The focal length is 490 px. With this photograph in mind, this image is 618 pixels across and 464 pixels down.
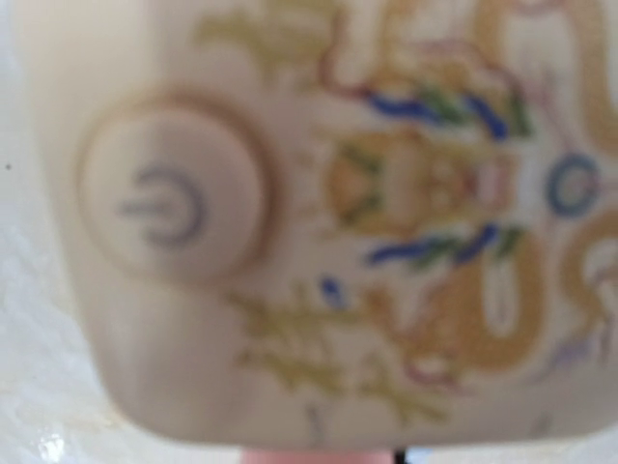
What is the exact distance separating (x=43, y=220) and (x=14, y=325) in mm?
44

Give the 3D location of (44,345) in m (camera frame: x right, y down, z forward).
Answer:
(-0.087, 0.038, 0.152)

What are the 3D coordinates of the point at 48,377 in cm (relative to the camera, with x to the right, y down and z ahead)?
(-9.0, 5.1, 15.8)

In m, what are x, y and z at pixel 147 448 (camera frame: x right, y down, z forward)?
(-0.058, 0.079, 0.168)

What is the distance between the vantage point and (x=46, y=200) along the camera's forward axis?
130 mm

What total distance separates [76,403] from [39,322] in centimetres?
3.5

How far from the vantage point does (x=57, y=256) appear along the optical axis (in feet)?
0.450

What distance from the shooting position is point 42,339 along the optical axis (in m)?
0.151

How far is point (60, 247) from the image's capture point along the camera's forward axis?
136 millimetres

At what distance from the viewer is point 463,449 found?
6.27 inches

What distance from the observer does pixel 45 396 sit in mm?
162

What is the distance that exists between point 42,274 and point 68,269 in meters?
0.010

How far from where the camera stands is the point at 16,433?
173mm

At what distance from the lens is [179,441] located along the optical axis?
0.166 m

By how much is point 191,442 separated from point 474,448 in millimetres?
100

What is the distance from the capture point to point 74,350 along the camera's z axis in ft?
0.497
